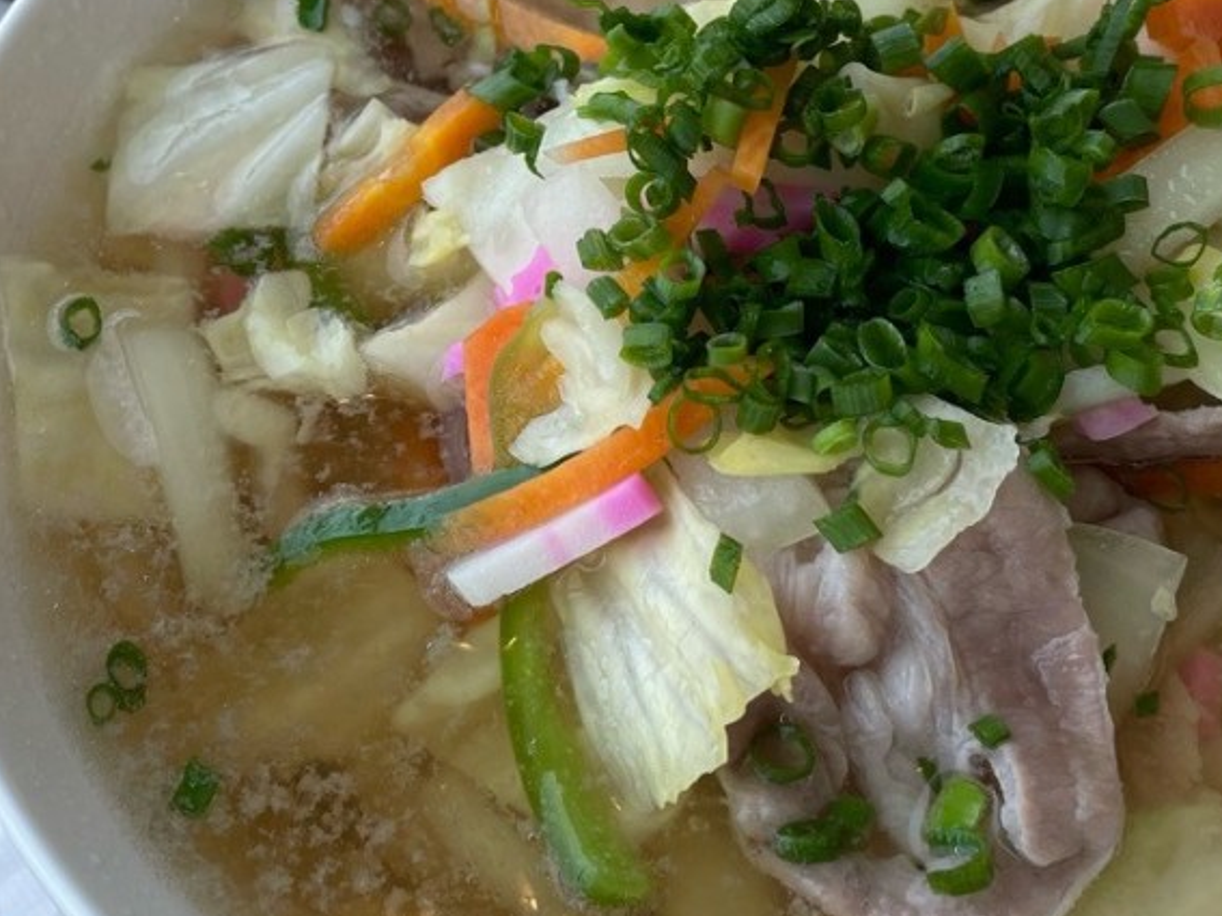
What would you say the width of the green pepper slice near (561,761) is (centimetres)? About 0.7 centimetres across.
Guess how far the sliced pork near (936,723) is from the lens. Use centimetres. Around 30.3 centimetres.
